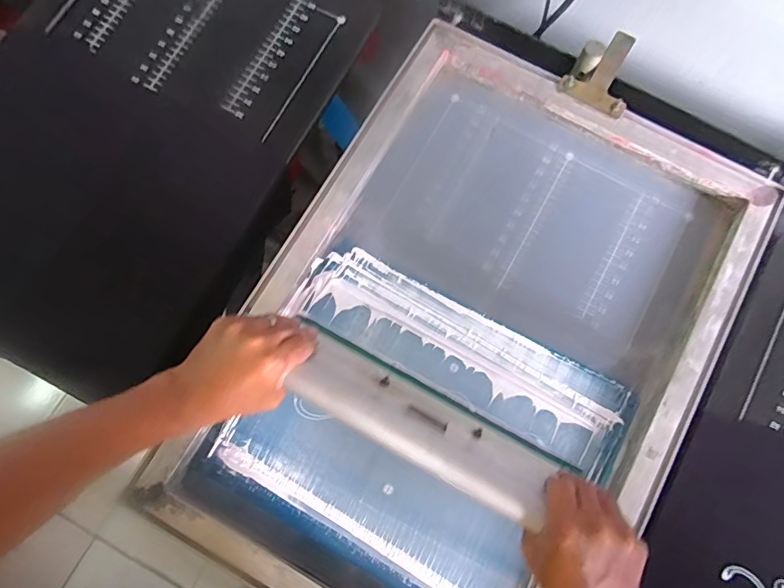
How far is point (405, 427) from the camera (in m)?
0.425
